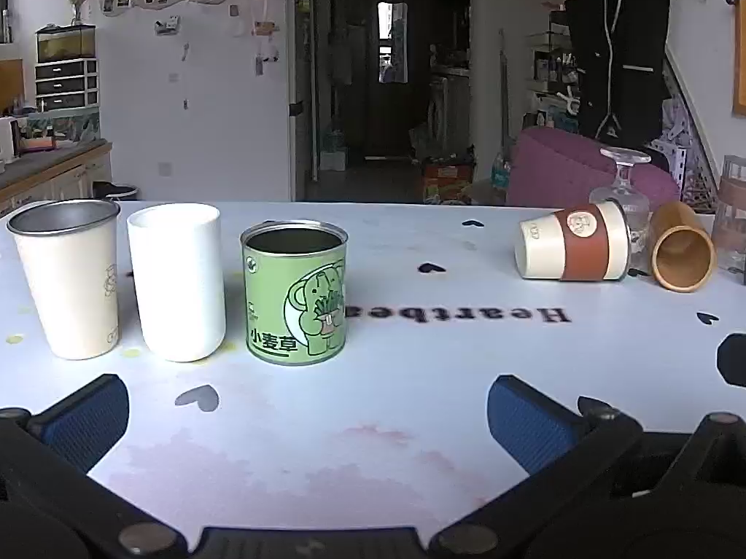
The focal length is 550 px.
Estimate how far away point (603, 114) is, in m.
1.126
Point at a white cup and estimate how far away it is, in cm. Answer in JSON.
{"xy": [173, 242], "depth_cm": 31.8}
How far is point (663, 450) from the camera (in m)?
0.078
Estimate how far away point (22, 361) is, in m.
0.342
